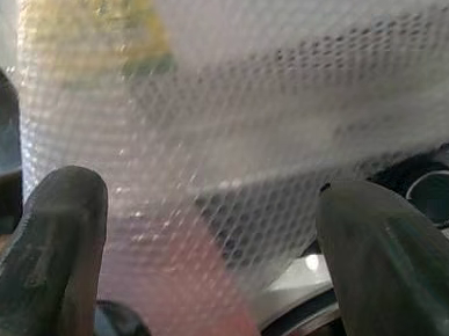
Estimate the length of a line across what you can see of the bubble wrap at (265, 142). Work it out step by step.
True size: about 29.3 cm
Opposite edges: (22, 142), (441, 142)
Apparent size = 441 - 22 = 419 px
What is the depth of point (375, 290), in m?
0.073
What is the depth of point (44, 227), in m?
0.071
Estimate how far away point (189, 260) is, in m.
0.322
